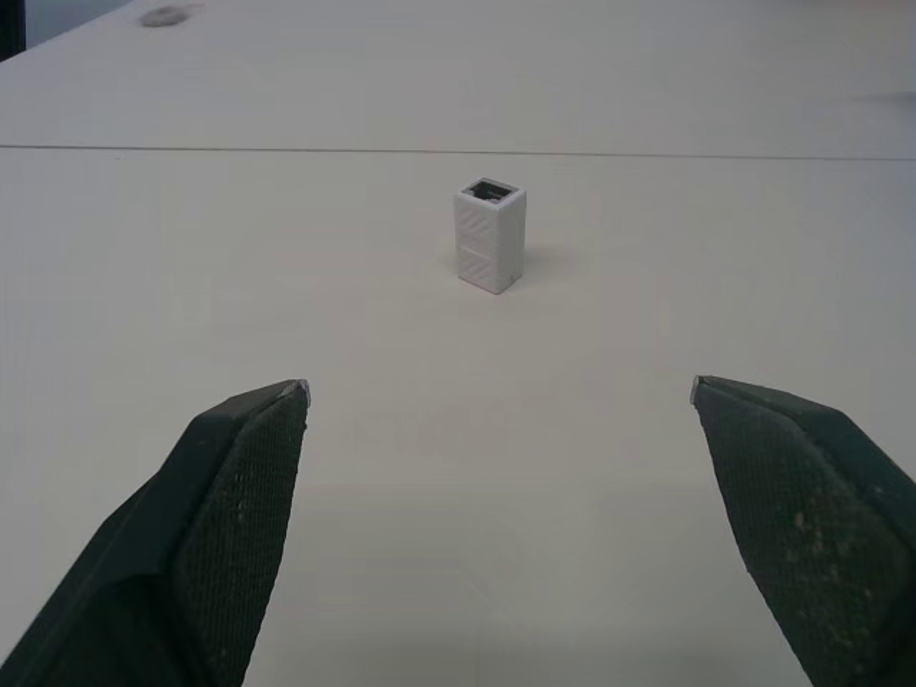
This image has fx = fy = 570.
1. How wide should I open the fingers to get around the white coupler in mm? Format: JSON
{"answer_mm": 26}
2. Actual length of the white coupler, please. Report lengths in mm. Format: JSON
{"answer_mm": 43}
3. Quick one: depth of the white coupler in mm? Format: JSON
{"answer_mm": 205}
